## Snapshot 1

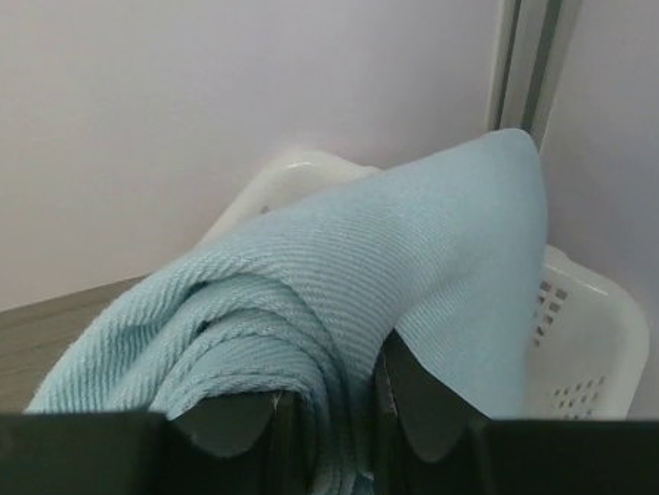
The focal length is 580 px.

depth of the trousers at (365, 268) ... 11.2 cm
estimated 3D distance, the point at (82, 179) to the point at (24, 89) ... 8.0 cm
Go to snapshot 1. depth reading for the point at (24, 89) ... 33.1 cm
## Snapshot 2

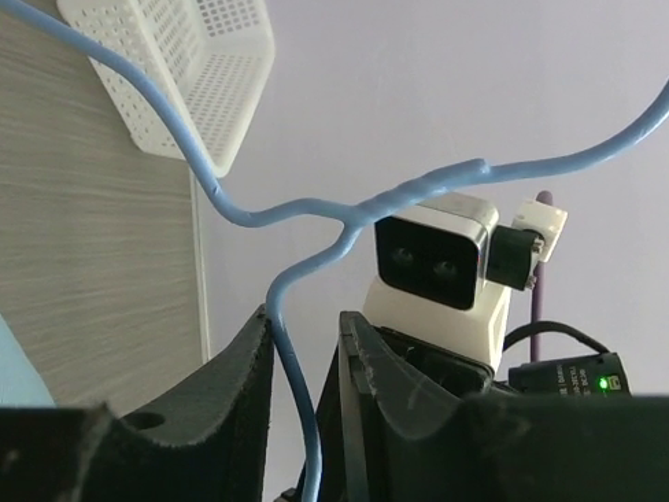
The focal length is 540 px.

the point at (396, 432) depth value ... 6.5 cm
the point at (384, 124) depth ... 80.4 cm
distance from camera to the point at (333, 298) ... 82.4 cm
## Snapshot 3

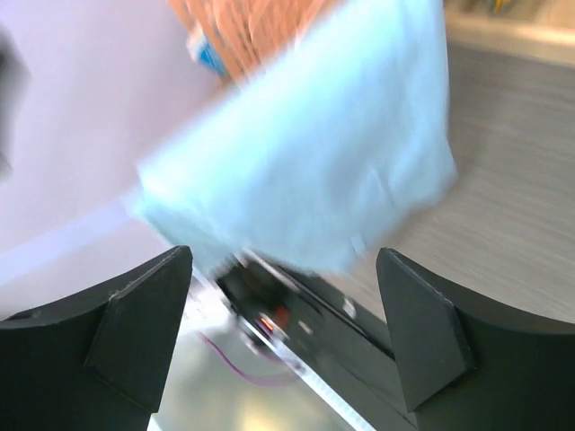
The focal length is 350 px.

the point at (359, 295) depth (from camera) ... 57.1 cm
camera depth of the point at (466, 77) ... 53.2 cm
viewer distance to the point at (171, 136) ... 70.8 cm
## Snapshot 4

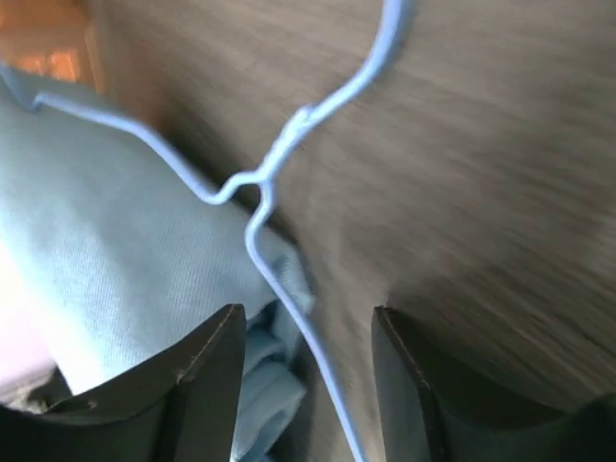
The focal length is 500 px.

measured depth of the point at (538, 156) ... 9.1 cm
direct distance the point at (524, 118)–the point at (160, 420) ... 8.0 cm
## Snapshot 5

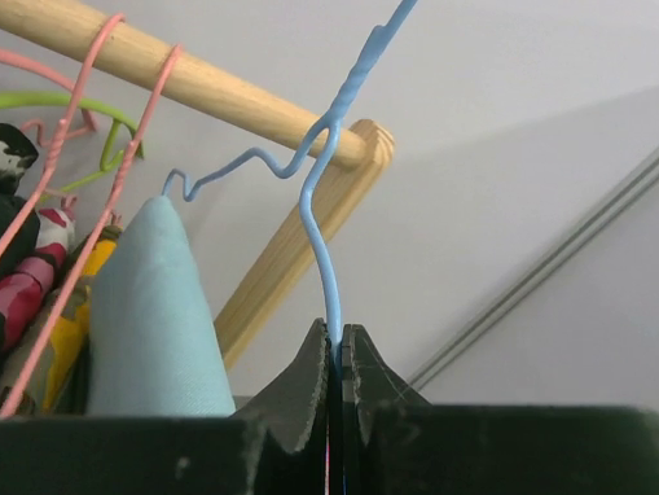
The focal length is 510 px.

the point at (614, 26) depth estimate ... 59.1 cm
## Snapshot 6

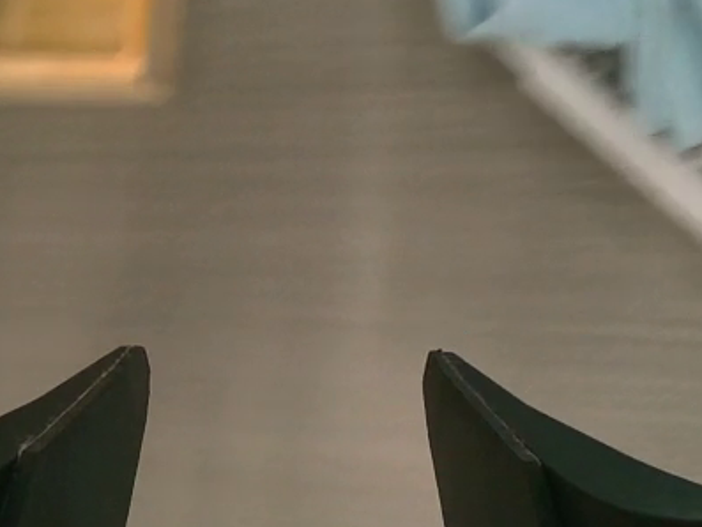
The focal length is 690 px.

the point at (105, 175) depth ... 48.9 cm
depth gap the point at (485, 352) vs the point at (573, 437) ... 34.7 cm
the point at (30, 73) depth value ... 45.6 cm
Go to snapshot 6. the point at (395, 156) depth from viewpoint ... 45.8 cm
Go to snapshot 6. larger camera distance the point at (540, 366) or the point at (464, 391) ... the point at (540, 366)
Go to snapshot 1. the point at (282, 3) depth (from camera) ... 31.7 cm
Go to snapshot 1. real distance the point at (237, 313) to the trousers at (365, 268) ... 2.7 cm
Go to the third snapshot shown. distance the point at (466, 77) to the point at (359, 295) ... 37.7 cm
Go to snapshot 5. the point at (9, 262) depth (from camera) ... 38.0 cm
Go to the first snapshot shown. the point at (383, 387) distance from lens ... 9.9 cm
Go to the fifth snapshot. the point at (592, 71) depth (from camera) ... 63.1 cm
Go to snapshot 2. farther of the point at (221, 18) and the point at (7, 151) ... the point at (221, 18)
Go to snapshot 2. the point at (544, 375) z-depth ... 26.4 cm
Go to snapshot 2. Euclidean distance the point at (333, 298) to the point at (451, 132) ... 30.0 cm
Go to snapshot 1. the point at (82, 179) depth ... 39.8 cm
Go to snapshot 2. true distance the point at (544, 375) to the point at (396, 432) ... 22.4 cm
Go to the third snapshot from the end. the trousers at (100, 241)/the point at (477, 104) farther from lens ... the trousers at (100, 241)
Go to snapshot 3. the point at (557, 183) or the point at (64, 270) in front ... the point at (557, 183)
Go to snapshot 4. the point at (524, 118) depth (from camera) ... 9.1 cm
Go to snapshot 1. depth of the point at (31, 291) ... 49.7 cm
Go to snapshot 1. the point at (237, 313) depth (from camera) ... 9.9 cm
